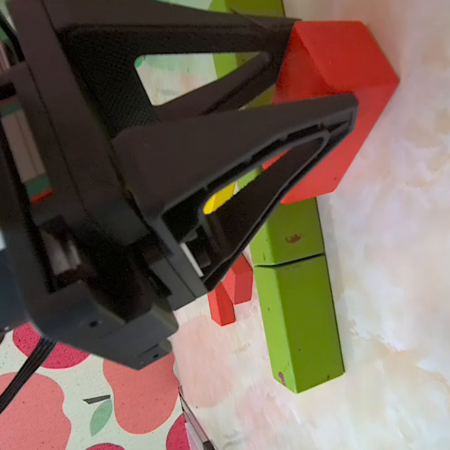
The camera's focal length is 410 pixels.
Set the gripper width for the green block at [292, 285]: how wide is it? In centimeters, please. 3.6
